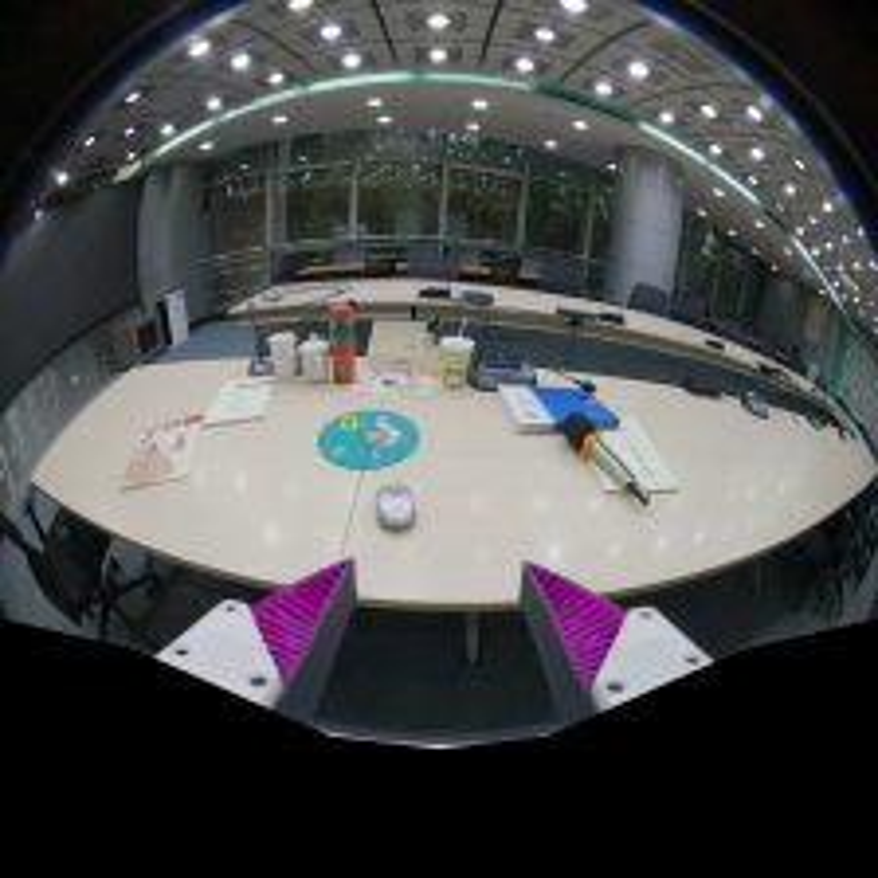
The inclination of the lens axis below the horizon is 35°.
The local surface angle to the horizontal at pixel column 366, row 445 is 1°.
